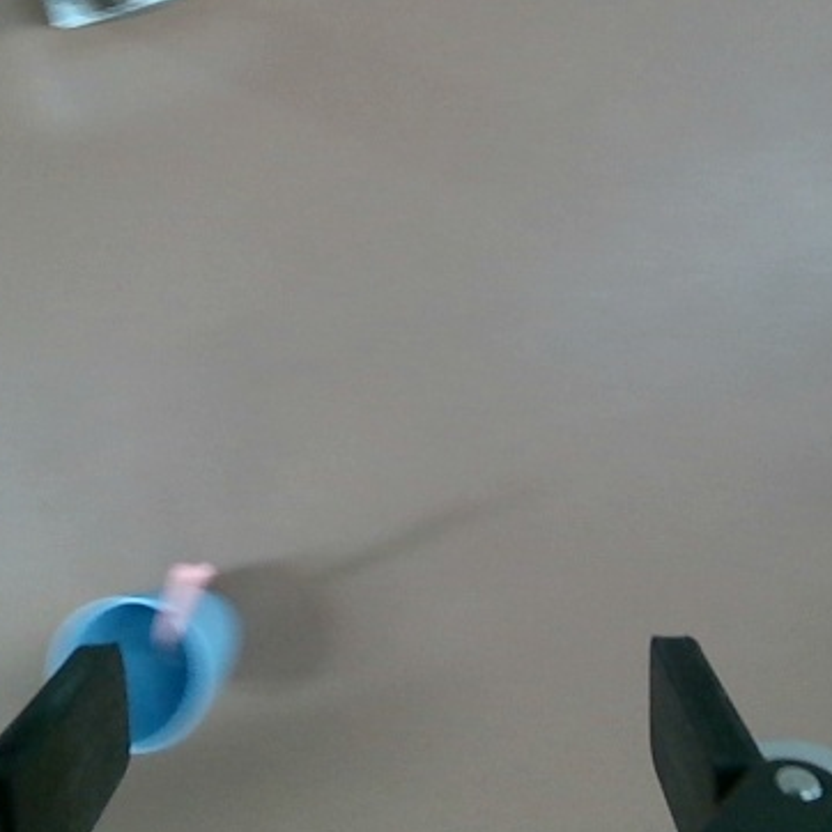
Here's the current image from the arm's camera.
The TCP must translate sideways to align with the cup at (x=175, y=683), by 146 millimeters left.
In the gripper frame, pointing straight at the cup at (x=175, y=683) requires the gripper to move down.
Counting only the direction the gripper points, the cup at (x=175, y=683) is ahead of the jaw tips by 336 millimeters.
